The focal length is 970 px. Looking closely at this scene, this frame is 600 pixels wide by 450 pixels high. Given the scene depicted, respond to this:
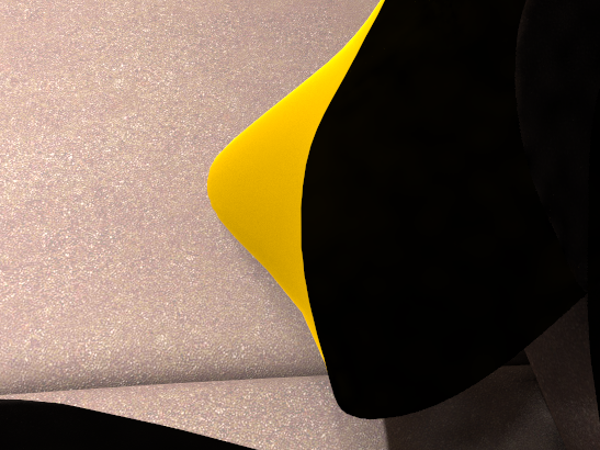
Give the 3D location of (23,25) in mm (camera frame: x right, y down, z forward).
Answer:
(-329, -237, 1157)

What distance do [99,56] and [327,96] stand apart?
378mm

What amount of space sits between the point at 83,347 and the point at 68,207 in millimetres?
159

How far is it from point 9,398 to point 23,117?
12.9 inches

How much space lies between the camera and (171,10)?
1.21m

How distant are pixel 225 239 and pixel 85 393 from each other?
0.70ft

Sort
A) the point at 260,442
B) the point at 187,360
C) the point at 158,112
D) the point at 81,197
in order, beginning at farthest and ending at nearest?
the point at 158,112 → the point at 81,197 → the point at 187,360 → the point at 260,442

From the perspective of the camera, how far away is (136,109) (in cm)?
110

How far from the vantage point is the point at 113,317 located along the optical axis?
0.95m

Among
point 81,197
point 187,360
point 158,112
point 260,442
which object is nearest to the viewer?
point 260,442

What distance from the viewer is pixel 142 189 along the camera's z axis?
3.41ft

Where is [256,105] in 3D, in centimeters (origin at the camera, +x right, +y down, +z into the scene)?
(-5, -14, 114)

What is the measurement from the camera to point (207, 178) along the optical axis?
3.48 feet

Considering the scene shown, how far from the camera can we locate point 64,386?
93 cm

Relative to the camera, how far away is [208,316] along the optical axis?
97 centimetres

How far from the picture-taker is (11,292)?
3.10 ft

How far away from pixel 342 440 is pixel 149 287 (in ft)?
0.79

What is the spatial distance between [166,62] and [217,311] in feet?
1.12

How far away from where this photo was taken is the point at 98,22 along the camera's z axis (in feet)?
3.86

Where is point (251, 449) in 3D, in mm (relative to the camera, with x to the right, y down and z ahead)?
(-52, 245, 1088)

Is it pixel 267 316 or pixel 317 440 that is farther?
pixel 267 316

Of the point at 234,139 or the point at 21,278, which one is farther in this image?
the point at 234,139

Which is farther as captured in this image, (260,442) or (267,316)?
(267,316)
